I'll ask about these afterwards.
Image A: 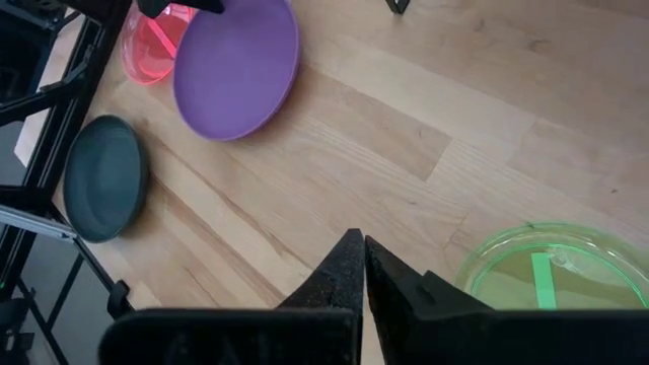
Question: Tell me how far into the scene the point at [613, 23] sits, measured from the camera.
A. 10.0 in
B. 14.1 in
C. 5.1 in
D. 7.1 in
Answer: A

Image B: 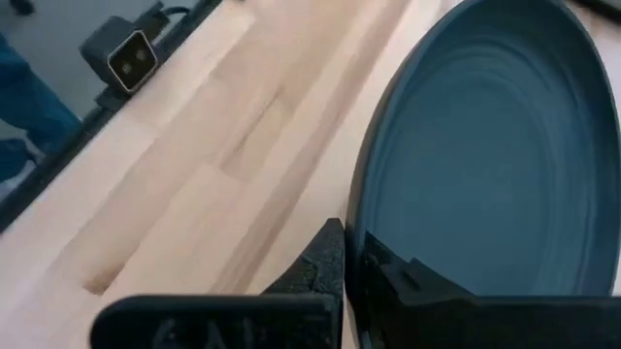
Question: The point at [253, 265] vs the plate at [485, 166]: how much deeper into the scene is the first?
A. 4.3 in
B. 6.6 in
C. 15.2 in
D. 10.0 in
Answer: A

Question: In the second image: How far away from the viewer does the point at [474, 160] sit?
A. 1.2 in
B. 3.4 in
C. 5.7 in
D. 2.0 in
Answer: C

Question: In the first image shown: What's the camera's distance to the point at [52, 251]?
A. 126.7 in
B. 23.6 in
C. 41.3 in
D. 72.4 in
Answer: B

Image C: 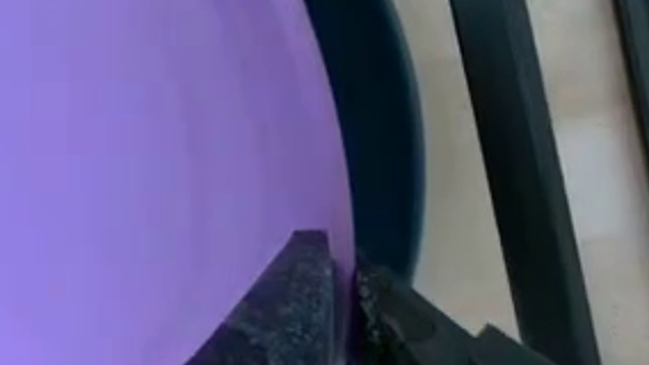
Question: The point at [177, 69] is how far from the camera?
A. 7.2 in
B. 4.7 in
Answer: B

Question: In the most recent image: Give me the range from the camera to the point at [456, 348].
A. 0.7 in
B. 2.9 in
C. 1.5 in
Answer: B

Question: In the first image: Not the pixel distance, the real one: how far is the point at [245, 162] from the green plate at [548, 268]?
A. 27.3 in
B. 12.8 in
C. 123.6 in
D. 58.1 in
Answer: B

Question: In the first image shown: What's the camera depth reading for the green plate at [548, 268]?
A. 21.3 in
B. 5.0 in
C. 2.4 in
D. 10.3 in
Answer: D

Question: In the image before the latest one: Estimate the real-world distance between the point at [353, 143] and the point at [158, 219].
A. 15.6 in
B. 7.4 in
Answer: B

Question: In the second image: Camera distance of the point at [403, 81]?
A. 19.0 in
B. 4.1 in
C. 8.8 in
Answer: B

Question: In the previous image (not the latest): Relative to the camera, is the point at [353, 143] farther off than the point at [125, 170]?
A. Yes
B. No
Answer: A

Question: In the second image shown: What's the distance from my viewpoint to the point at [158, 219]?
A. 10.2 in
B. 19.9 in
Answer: A

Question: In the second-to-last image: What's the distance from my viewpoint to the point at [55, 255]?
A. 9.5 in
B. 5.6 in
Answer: A

